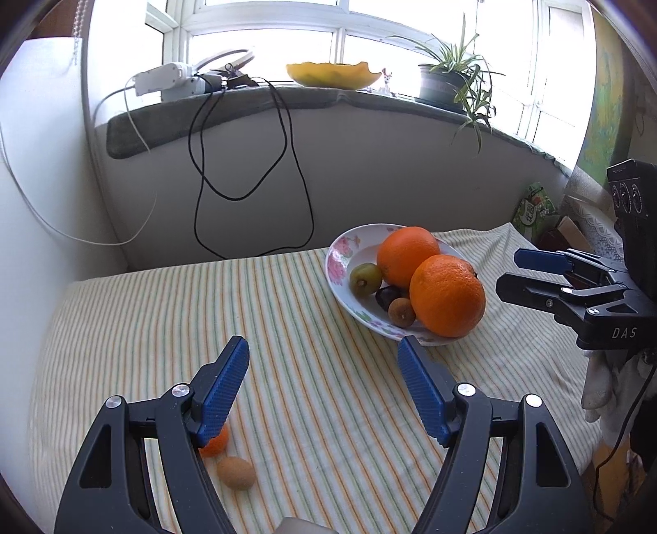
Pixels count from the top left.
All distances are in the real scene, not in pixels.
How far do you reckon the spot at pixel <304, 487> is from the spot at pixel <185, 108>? 49.5 centimeters
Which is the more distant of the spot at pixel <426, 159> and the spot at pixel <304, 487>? the spot at pixel <426, 159>
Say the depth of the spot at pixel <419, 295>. 19.3 centimeters
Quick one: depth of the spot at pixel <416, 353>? 9.6 centimeters
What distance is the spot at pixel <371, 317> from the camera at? 22.0 centimeters
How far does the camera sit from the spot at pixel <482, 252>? 34.1 centimeters
